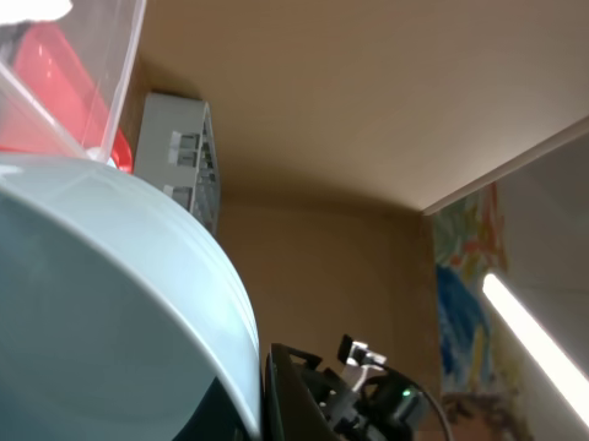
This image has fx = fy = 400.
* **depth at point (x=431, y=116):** 27.6 in
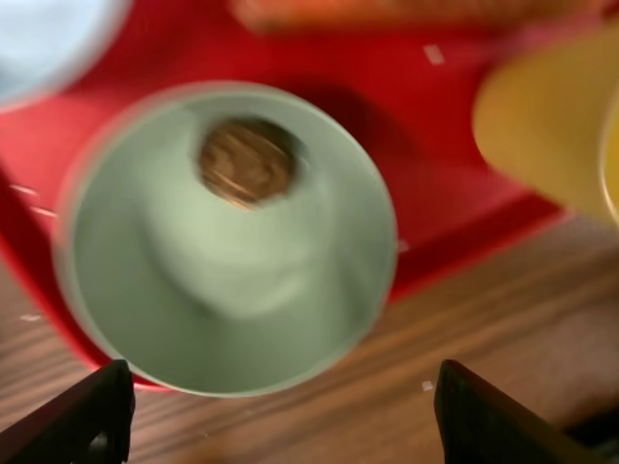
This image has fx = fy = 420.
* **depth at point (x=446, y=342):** 9.5 in
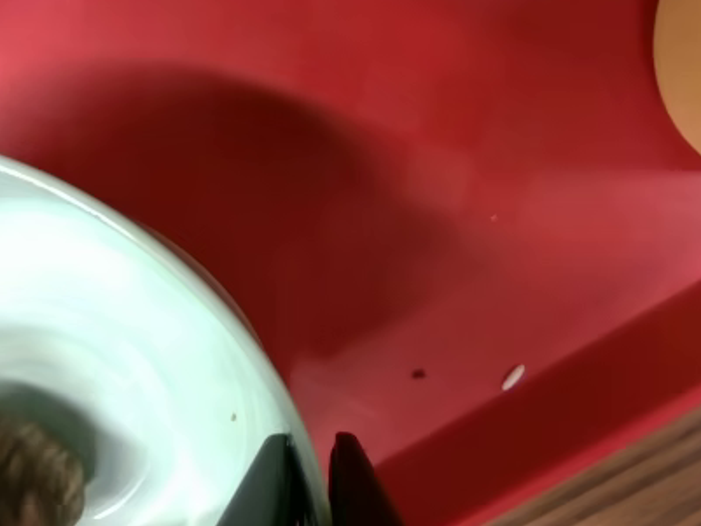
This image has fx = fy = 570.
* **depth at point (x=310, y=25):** 4.0 in
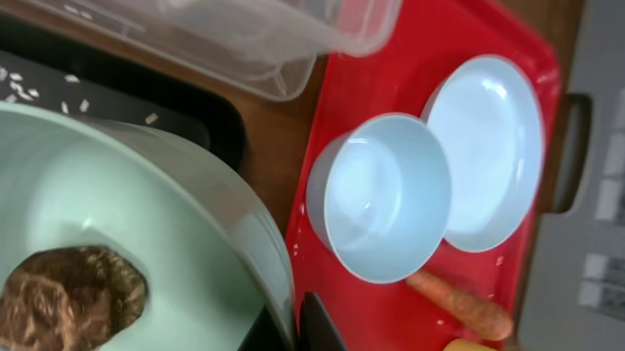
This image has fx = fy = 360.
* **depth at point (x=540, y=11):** 16.6 in
